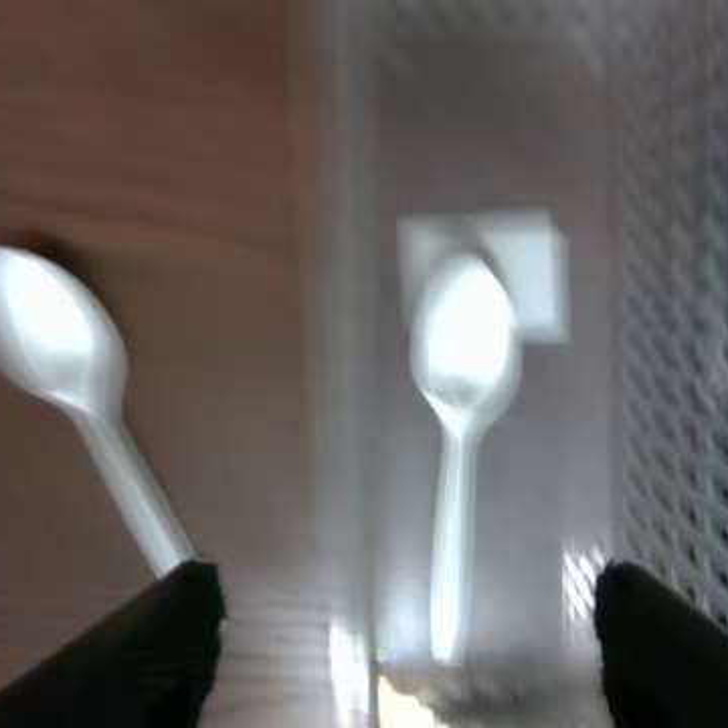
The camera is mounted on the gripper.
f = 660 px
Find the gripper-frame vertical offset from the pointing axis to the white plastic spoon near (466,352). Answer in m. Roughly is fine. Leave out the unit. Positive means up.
-0.04
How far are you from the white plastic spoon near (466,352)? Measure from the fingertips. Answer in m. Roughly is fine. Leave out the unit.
0.18
